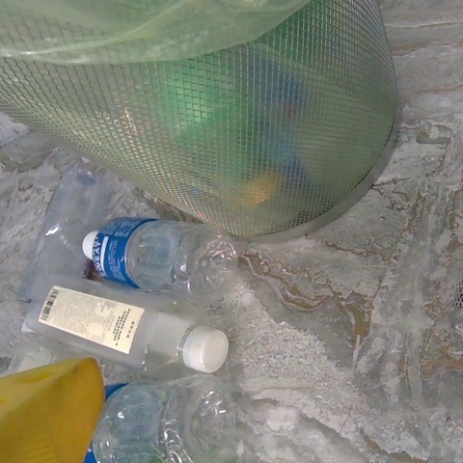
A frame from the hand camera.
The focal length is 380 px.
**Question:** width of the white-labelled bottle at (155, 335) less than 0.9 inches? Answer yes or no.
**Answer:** no

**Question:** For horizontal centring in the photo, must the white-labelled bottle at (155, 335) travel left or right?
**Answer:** right

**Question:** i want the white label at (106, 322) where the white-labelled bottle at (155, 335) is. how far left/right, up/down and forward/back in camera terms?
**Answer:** right by 1.8 inches, then down by 0.1 inches, then back by 0.8 inches

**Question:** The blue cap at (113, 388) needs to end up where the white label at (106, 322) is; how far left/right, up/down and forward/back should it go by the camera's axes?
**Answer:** left by 0.5 inches, then up by 1.7 inches, then forward by 0.6 inches

